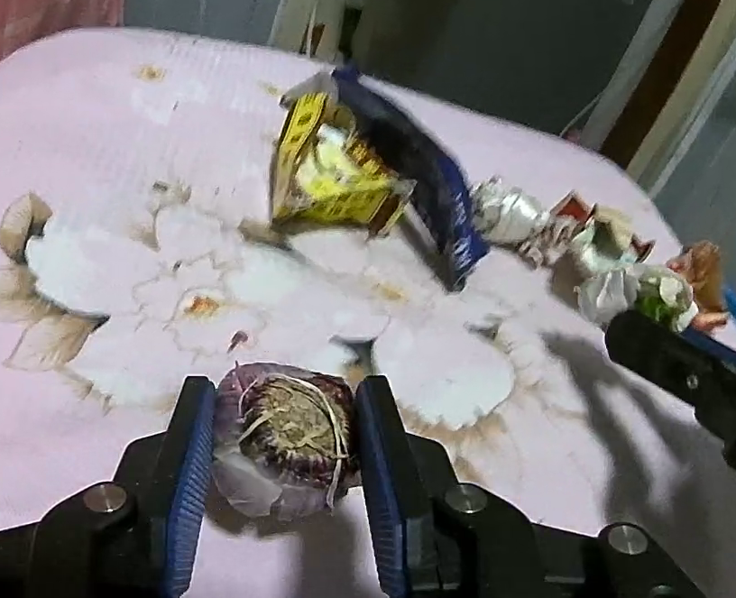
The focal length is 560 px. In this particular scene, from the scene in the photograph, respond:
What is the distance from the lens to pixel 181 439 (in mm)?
91

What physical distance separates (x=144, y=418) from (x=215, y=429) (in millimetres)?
38

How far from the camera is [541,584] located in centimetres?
6.3

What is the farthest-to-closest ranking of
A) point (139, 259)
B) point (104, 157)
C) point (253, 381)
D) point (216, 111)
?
point (216, 111), point (104, 157), point (139, 259), point (253, 381)

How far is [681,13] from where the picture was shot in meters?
0.829

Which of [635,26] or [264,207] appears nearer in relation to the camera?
[264,207]

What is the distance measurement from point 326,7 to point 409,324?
1531mm

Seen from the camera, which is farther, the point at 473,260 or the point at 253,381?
the point at 473,260

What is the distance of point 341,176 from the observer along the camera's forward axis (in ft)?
0.736

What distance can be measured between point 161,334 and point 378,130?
5.50 inches

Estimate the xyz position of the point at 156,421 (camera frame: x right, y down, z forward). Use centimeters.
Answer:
(-5.4, 3.3, 13.6)

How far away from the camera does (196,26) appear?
0.625 metres

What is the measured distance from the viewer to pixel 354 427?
0.112m

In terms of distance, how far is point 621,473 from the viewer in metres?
0.182

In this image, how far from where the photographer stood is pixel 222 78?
0.266 m

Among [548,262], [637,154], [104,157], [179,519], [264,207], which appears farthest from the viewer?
[637,154]

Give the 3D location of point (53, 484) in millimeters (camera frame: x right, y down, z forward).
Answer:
(-73, 47, 112)

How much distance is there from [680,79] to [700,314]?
2.641ft

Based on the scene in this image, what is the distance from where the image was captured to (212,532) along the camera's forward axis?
0.123 metres

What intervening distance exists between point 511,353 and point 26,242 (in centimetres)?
17.3

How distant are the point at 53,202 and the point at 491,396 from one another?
0.165 meters

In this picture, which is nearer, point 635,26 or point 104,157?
point 104,157

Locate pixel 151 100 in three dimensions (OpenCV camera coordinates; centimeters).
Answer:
(-9.9, -9.2, 23.2)
